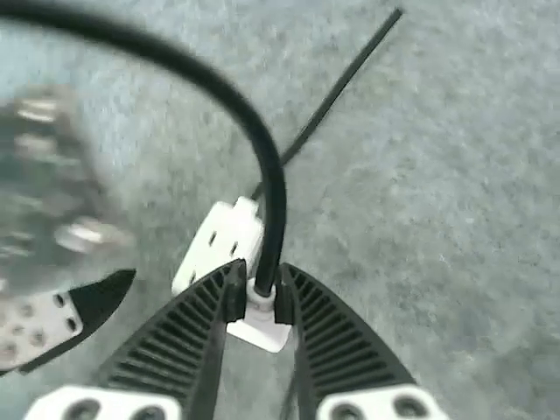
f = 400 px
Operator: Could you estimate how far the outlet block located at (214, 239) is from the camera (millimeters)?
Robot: Approximately 207 mm.
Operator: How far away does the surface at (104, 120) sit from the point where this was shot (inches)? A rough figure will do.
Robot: Approximately 10 in.
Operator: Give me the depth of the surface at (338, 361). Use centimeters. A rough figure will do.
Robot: Approximately 9 cm.
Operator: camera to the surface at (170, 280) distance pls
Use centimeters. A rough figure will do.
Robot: Approximately 22 cm.
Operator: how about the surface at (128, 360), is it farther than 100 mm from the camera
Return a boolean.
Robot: False
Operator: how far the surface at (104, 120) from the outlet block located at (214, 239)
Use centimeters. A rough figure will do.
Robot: Approximately 11 cm.
